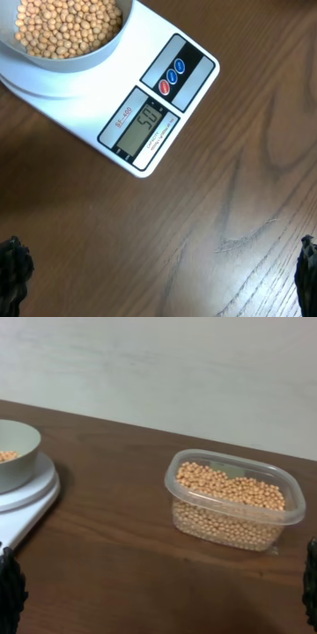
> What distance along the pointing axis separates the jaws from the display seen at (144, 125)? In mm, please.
196
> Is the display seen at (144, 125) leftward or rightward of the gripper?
left
